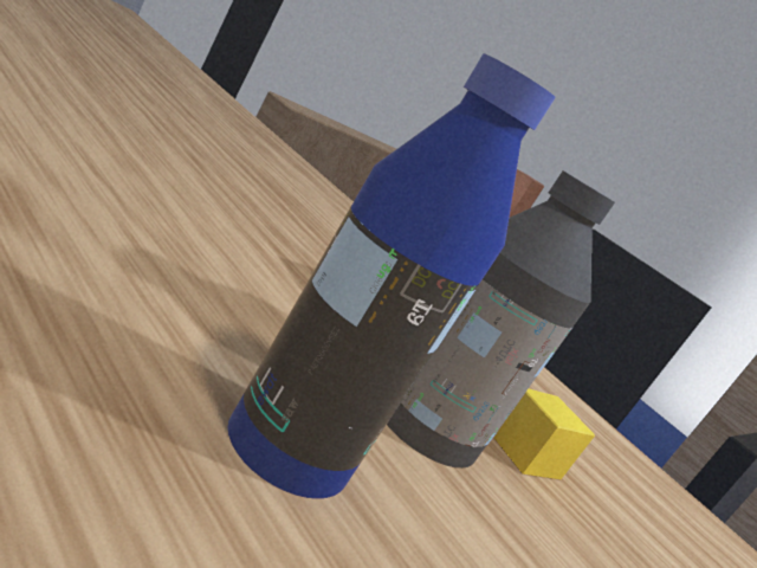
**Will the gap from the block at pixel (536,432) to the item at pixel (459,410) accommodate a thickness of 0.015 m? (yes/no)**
Yes.

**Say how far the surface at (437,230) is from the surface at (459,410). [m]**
0.137 m.

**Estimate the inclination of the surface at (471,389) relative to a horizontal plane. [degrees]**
90 deg.

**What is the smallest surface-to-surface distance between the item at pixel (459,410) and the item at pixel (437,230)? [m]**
0.048 m.

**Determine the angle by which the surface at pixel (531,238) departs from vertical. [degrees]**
33 deg.

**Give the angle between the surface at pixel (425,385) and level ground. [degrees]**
90 deg.

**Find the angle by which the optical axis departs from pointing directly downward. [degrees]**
74 deg.

